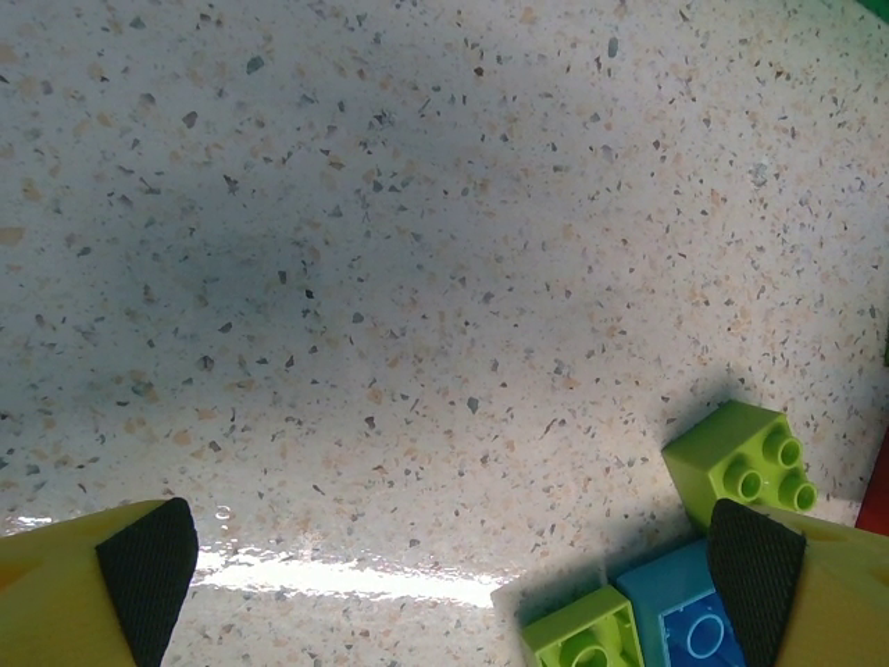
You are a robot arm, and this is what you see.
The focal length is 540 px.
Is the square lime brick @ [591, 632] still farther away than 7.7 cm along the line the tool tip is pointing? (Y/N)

N

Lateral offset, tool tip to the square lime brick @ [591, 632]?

right 4.1 cm

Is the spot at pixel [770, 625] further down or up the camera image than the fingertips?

down

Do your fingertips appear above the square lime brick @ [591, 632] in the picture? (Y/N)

Y

